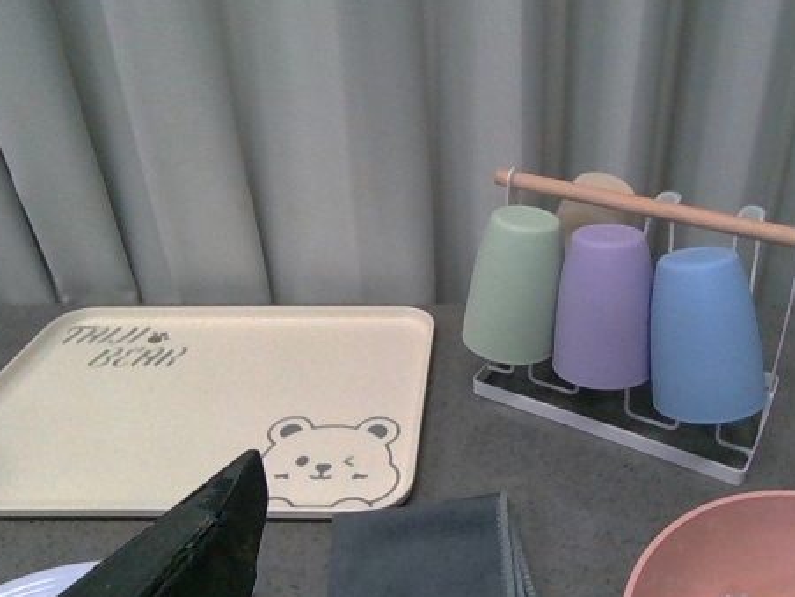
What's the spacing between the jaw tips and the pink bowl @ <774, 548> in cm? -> About 33.4 centimetres.
